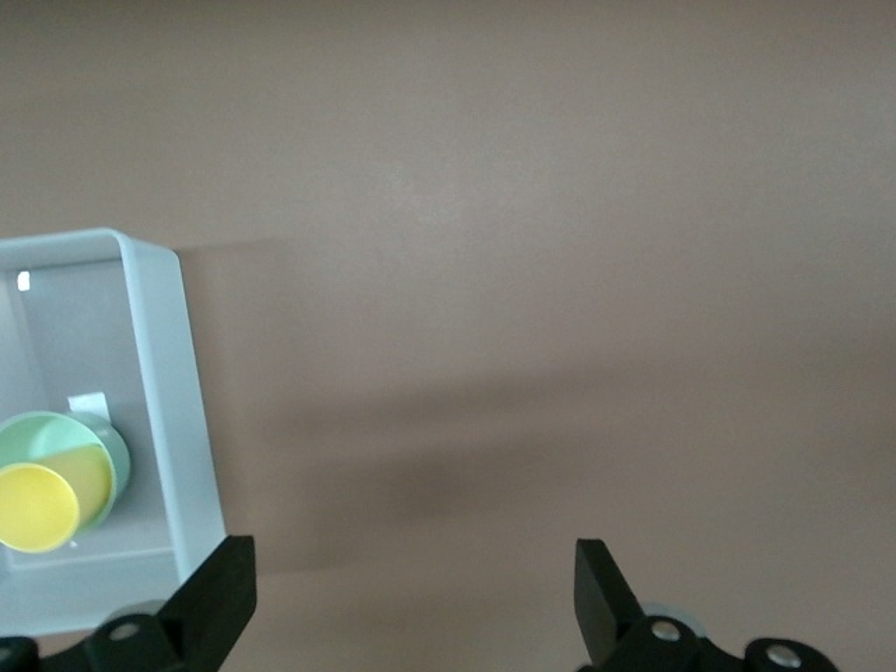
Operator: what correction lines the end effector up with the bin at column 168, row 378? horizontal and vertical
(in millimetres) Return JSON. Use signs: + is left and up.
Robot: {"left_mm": 224, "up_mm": 7}
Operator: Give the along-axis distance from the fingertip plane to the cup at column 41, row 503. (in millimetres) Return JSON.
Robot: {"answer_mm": 271}
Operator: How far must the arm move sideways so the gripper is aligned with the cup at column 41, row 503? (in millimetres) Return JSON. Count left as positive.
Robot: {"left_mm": 329}
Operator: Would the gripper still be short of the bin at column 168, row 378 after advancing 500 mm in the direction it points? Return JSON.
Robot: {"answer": false}
